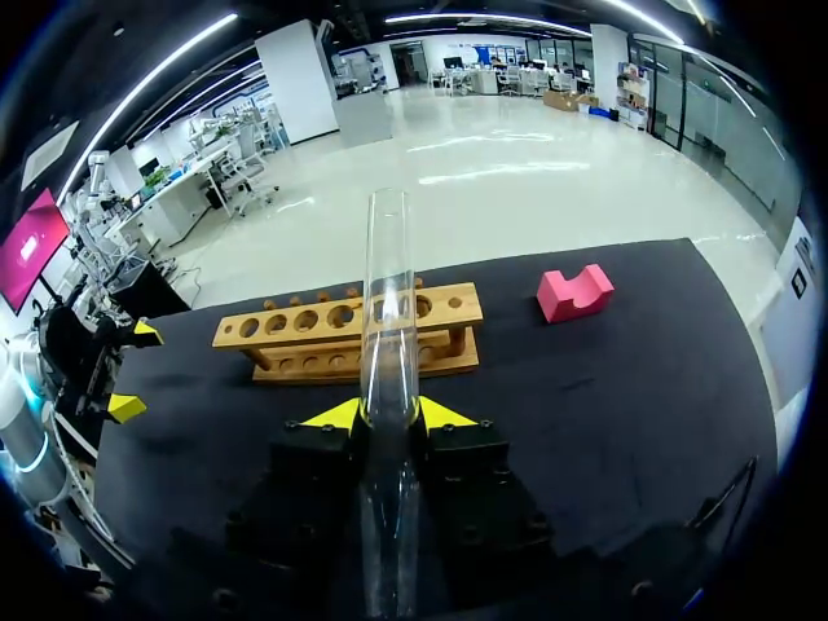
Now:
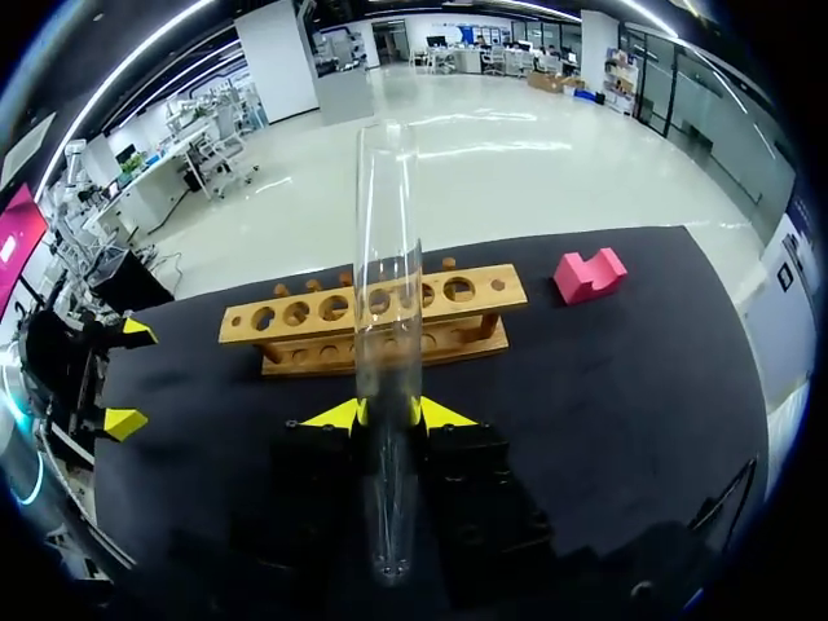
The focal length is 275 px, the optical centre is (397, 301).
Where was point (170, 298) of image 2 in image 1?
[185, 309]
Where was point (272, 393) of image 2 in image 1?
[260, 397]
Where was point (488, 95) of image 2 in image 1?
[505, 115]
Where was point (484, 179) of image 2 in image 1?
[499, 201]
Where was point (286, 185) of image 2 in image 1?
[306, 205]
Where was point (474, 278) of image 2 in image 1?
[433, 296]
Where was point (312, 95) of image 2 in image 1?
[332, 116]
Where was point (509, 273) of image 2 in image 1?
[468, 291]
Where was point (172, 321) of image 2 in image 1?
[180, 327]
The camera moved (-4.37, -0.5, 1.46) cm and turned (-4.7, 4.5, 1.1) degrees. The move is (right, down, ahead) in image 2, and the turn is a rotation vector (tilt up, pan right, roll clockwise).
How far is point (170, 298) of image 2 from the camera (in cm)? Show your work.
In image 1: (185, 309)
Lens distortion: too large to triangulate
Estimated depth ≈ 142.6 cm
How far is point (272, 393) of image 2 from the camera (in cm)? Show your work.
In image 1: (260, 397)
Lens distortion: too large to triangulate
Estimated depth ≈ 24.1 cm
